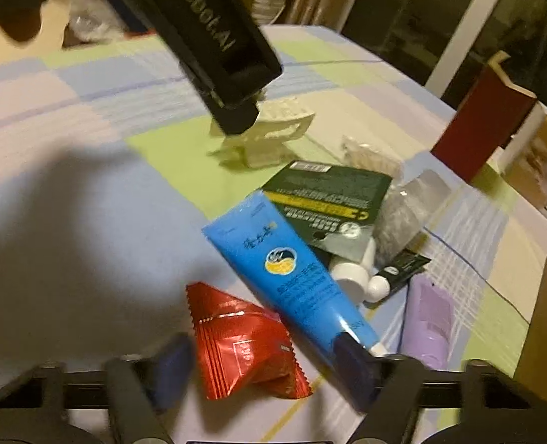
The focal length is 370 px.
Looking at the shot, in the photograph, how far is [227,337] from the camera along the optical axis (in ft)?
0.464

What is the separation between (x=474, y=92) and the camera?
1.274 ft

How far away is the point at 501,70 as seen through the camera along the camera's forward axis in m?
0.377

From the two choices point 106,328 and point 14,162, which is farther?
point 14,162

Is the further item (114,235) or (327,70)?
(327,70)

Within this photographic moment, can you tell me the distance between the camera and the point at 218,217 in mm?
232

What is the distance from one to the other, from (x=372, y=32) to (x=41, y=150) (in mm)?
1952

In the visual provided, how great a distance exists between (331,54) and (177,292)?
0.558 meters

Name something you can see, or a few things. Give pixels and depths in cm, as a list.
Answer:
- red snack packet [243,350]: 13.9 cm
- blue tube [291,274]: 20.2 cm

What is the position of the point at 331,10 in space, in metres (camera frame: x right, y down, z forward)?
(0.285, -1.020, 1.585)

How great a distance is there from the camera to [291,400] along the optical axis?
0.170m

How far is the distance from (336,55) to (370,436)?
0.665m

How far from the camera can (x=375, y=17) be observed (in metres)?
1.722

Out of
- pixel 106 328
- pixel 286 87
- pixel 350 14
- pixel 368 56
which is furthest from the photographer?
pixel 350 14

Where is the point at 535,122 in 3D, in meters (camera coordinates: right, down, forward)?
(0.405, -0.162, 0.461)

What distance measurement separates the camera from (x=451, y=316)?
234mm

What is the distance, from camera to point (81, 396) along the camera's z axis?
2.84 inches

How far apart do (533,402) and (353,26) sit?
6.868ft
